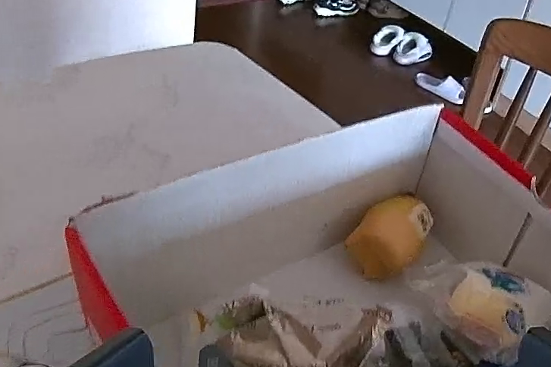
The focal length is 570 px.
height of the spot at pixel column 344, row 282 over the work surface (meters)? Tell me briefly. It's 0.000 m up.
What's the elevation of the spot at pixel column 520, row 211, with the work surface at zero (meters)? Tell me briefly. Its height is 0.079 m.
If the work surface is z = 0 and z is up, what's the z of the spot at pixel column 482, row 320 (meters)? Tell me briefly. It's 0.056 m up.
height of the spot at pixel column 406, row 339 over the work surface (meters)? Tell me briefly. Its height is 0.050 m.
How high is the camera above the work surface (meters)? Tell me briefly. The camera is at 0.313 m.
